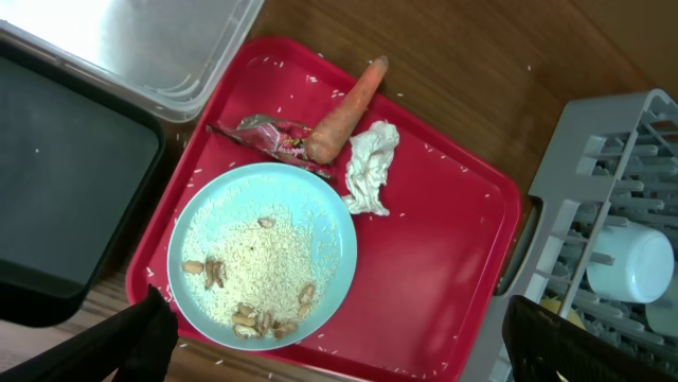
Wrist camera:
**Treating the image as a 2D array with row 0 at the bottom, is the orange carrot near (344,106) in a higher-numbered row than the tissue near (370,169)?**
yes

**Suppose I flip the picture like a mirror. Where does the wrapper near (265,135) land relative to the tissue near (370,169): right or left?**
right

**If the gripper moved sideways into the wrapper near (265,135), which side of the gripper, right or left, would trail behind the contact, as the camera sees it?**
right

